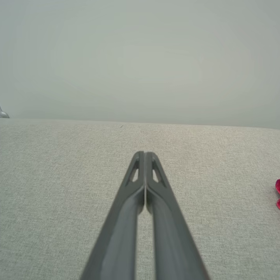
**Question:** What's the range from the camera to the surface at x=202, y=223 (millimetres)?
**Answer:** about 258mm

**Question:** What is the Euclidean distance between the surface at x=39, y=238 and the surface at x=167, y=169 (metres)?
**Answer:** about 0.218m

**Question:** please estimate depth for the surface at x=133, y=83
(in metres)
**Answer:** about 0.657m

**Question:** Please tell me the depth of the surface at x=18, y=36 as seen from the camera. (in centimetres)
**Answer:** about 63.6cm

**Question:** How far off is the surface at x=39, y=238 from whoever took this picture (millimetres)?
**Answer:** about 244mm

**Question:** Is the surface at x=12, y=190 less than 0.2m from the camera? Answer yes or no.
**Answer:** no

